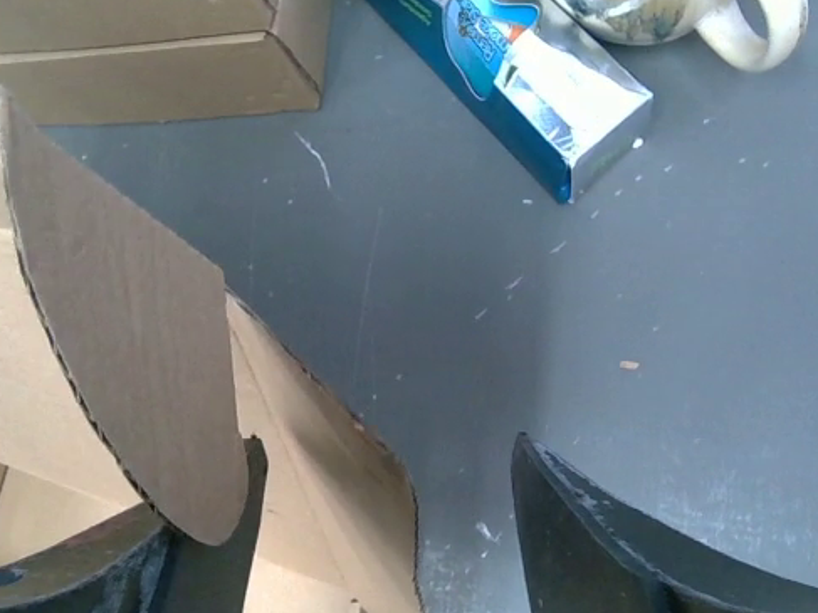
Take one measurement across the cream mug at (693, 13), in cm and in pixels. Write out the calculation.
True span ≈ 9.4 cm
Opposite edges: (568, 13), (807, 13)
Span in the image = 807 - 568 = 239 px
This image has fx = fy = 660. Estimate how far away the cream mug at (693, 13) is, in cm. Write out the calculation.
Distance from the camera = focal length × true span / span in the image = 660 × 9.4 / 239 = 26.0 cm
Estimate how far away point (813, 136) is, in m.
0.298
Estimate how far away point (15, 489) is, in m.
0.395
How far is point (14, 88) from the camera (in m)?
0.379
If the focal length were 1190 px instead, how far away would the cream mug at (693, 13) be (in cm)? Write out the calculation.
Distance from the camera = focal length × true span / span in the image = 1190 × 9.4 / 239 = 46.8 cm
